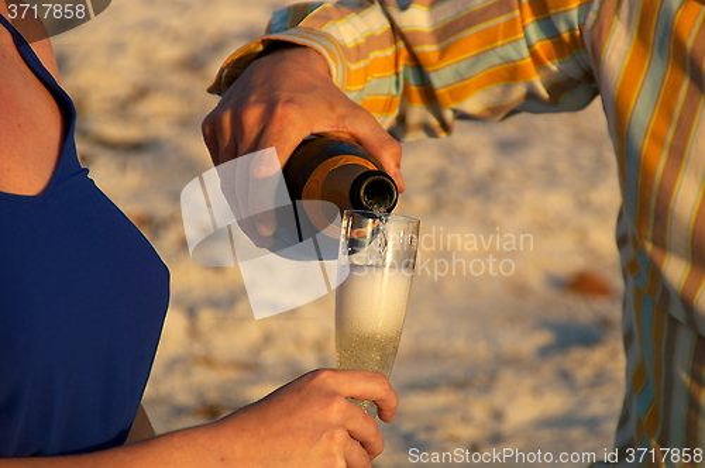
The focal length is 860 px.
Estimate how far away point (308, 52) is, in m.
0.566
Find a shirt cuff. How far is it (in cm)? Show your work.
Pixel: (288, 35)
Edge pixels: (220, 66), (341, 48)
Apparent size = √((341 − 220)² + (66 − 48)²) = 122 px
True size ≈ 8.3 cm
Distance from the camera = focal length × true size ÷ apparent size = 860 × 8.3 ÷ 122 = 58.5 cm
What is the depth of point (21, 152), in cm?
52.9
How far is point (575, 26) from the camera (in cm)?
65.6
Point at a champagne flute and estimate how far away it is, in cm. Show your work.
Pixel: (372, 289)
Edge pixels: (360, 406), (382, 213)
Apparent size = √((382 − 360)² + (406 − 213)²) = 194 px
True size ≈ 13.0 cm
Distance from the camera = focal length × true size ÷ apparent size = 860 × 13.0 ÷ 194 = 57.6 cm
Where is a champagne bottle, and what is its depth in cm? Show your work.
Pixel: (329, 195)
Edge pixels: (277, 253), (367, 151)
Apparent size = √((367 − 277)² + (253 − 151)²) = 136 px
True size ≈ 8.2 cm
Distance from the camera = focal length × true size ÷ apparent size = 860 × 8.2 ÷ 136 = 51.9 cm
